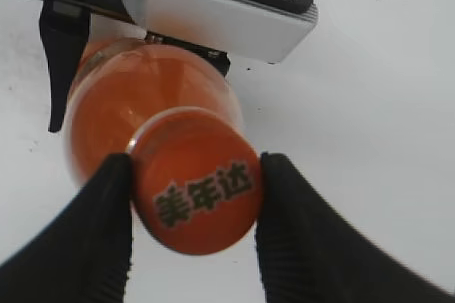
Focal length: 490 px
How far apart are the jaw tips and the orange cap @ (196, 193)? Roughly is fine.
2 cm
